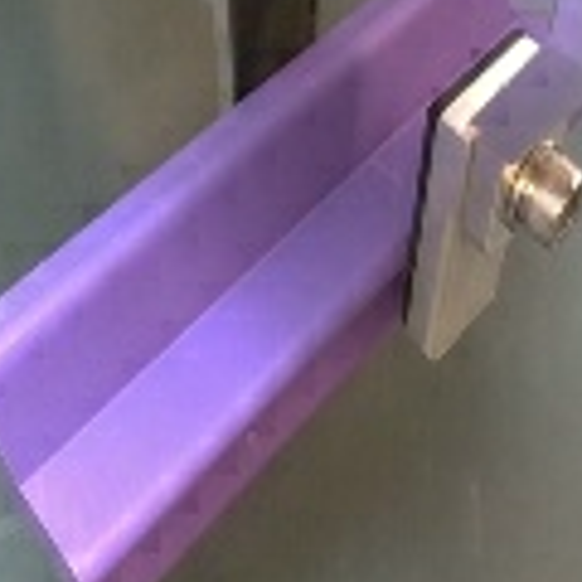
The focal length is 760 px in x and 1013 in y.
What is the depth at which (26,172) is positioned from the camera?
0.649 feet

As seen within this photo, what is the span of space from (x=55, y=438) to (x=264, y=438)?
33mm

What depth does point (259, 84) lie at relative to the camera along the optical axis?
152 millimetres

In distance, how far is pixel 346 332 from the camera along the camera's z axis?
0.131 meters

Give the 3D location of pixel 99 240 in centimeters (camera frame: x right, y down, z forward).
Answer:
(-2.9, -0.6, 11.6)

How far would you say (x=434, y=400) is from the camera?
0.197 metres

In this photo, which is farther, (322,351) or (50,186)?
(50,186)

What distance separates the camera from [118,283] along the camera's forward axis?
116 mm

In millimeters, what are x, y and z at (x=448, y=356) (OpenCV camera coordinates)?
(43, 13, 204)

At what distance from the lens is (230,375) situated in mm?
121

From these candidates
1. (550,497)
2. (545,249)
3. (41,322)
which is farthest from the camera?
(545,249)

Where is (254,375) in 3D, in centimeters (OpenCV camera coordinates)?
(-0.6, 1.0, 12.1)

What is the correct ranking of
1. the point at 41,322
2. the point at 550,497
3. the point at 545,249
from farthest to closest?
1. the point at 545,249
2. the point at 550,497
3. the point at 41,322

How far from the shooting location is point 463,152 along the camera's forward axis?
10.9 cm

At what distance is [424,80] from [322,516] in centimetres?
7.9

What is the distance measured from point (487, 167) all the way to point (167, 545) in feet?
0.210

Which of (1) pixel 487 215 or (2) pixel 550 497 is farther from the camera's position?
(2) pixel 550 497

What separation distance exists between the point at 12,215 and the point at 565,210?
0.142 m

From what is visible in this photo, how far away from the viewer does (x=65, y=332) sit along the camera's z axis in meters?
0.111

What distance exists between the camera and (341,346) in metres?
0.132

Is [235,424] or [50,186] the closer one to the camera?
[235,424]

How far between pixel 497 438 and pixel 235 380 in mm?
94

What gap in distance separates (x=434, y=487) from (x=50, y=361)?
0.345ft
